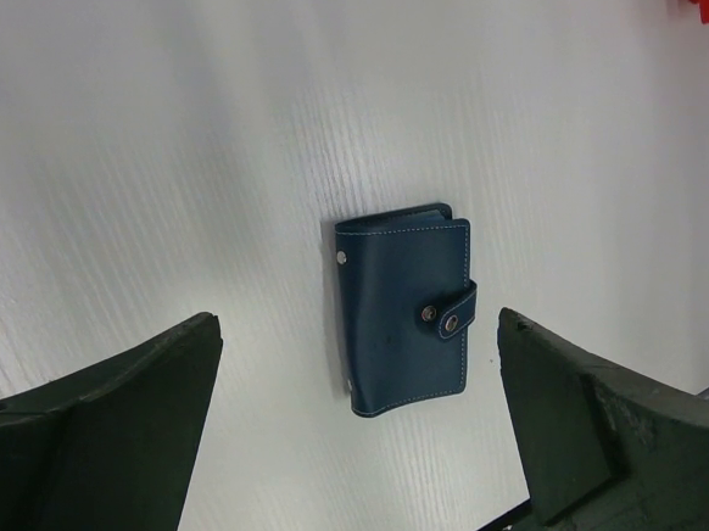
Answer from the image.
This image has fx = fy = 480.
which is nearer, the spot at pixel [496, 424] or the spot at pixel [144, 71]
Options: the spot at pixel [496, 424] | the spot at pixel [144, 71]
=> the spot at pixel [144, 71]
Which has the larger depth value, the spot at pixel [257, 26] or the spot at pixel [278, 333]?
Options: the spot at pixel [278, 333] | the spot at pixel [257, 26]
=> the spot at pixel [278, 333]
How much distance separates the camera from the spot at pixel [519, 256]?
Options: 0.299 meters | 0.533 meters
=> 0.299 meters
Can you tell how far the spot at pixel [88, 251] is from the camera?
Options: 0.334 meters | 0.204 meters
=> 0.204 meters
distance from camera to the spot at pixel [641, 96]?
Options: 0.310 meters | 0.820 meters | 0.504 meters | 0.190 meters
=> 0.310 meters
